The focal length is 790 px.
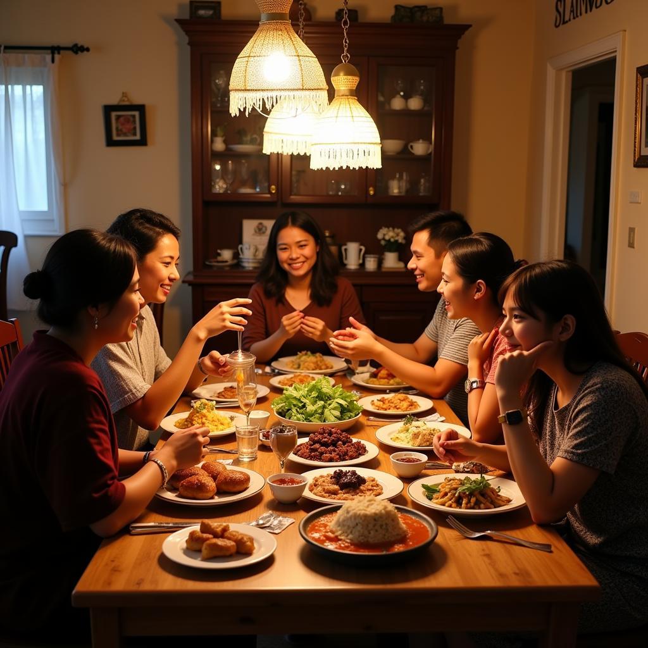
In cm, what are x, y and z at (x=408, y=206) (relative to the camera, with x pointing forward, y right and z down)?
(503, 54, -75)

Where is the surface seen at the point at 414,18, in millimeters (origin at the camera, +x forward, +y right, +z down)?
(4750, 546, -1840)

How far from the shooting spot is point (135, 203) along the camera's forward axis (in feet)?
16.8

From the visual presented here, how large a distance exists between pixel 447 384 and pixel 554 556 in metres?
1.24

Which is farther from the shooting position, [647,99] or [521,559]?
[647,99]

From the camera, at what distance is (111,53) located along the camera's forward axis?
495 centimetres

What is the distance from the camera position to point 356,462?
1955 mm

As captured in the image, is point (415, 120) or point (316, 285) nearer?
point (316, 285)

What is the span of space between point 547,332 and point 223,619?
0.90 m

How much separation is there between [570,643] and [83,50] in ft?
15.0

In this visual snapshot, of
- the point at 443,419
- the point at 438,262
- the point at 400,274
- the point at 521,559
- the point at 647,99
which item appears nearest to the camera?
the point at 521,559

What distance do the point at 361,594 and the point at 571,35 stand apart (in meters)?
3.94

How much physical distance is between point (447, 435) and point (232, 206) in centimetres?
336

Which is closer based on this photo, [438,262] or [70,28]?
[438,262]

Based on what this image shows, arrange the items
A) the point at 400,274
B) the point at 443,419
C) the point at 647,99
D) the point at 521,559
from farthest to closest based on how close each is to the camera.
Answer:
1. the point at 400,274
2. the point at 647,99
3. the point at 443,419
4. the point at 521,559

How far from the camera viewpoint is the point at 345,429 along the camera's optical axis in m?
2.32

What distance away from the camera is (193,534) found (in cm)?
147

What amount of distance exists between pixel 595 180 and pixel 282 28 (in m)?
4.92

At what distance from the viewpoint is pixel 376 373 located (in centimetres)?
294

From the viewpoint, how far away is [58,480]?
1497 millimetres

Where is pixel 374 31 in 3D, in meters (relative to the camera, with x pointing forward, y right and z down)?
(4.58, 0.29, -1.70)

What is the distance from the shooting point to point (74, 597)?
1.33 metres

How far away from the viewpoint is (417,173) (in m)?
4.88
